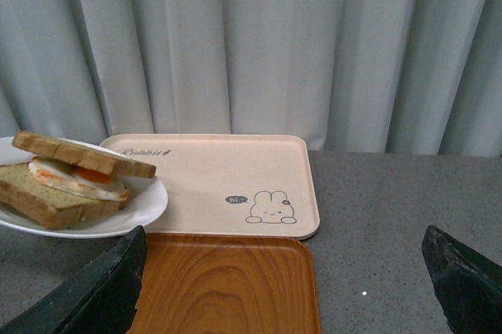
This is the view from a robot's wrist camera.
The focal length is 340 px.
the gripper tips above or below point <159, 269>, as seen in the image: above
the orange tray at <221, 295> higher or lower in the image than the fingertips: lower
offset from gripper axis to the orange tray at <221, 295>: 40 millimetres to the left, then 233 millimetres down
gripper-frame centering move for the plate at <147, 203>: 138 millimetres to the left, then 190 millimetres down
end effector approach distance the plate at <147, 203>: 260 millimetres
